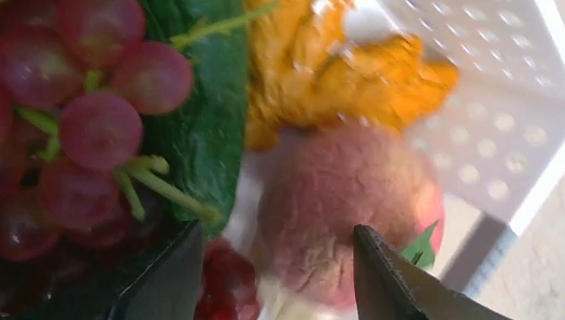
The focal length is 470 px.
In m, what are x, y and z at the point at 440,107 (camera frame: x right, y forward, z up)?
(0.078, 0.226, 0.026)

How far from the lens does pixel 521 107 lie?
0.20 metres

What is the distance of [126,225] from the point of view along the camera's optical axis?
5.12 inches

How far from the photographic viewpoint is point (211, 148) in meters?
0.15

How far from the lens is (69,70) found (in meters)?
0.10

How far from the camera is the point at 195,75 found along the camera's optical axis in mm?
133

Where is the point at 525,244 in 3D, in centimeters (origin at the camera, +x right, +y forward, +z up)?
(21.6, 40.2, -7.4)

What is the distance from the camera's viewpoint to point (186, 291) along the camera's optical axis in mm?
126

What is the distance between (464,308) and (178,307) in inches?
2.73

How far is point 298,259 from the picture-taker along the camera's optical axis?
0.16 meters

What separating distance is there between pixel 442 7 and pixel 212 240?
13.5cm

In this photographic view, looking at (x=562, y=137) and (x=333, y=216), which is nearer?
(x=333, y=216)

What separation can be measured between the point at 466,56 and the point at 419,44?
2.2 cm

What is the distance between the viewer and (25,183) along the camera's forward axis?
0.367 ft

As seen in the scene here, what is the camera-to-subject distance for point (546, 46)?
0.17 metres

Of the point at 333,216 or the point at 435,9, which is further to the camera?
the point at 435,9

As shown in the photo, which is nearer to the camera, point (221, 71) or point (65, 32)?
point (65, 32)

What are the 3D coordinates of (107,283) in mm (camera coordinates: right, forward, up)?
(-35, 94, -25)

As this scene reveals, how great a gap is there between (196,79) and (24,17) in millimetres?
46

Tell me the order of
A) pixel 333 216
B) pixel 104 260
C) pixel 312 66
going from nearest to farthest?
1. pixel 104 260
2. pixel 333 216
3. pixel 312 66

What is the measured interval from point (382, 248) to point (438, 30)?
12.5 centimetres

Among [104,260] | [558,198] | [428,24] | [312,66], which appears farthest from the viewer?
[558,198]

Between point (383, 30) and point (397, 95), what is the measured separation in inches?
1.33
